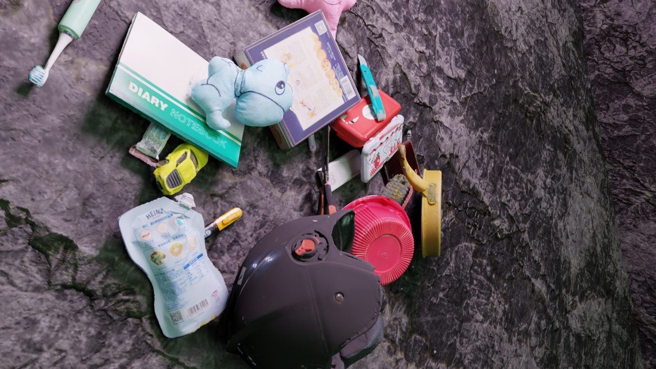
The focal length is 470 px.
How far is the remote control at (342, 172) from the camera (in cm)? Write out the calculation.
Opposite edges: (328, 178), (361, 160)
Actual span across the view ≈ 7.3 cm
Span in pixels = √((361 − 328)² + (178 − 160)²) = 38 px
Depth = focal length × actual span / span in pixels = 470 × 7.3 / 38 = 90.3 cm
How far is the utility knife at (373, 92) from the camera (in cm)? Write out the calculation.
Opposite edges: (360, 54), (381, 120)
Actual span across the view ≈ 14.3 cm
Span in pixels = √((381 − 360)² + (120 − 54)²) = 69 px
Depth = focal length × actual span / span in pixels = 470 × 14.3 / 69 = 97.4 cm
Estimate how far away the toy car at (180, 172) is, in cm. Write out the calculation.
Opposite edges: (161, 191), (207, 153)
Actual span across the view ≈ 8.4 cm
Span in pixels = √((207 − 161)² + (191 − 153)²) = 60 px
Depth = focal length × actual span / span in pixels = 470 × 8.4 / 60 = 65.8 cm
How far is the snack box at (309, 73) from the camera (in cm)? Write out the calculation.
Opposite edges: (275, 32), (324, 126)
Actual span across the view ≈ 18.6 cm
Span in pixels = √((324 − 275)² + (126 − 32)²) = 106 px
Depth = focal length × actual span / span in pixels = 470 × 18.6 / 106 = 82.5 cm
